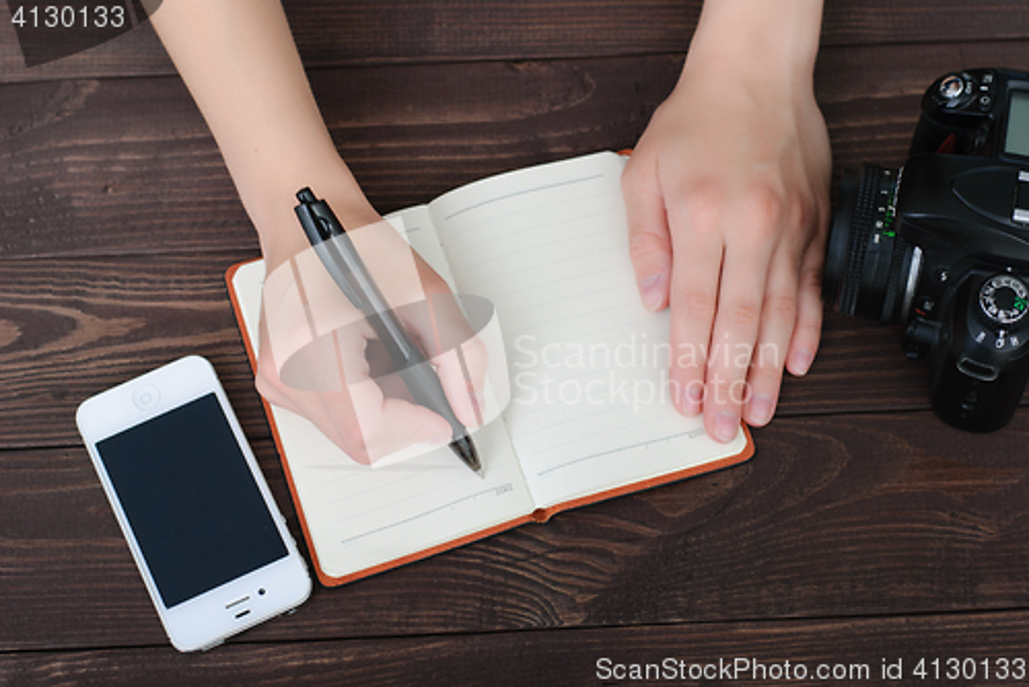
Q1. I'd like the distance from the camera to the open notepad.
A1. Approximately 39.4 centimetres.

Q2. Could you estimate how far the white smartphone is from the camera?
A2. Approximately 38.4 centimetres.

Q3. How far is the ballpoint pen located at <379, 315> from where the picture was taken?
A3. Approximately 34.1 centimetres.

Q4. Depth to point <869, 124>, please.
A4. Approximately 44.0 centimetres.

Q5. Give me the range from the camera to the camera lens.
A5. Approximately 36.6 centimetres.

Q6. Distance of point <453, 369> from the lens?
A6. Approximately 36.1 centimetres.

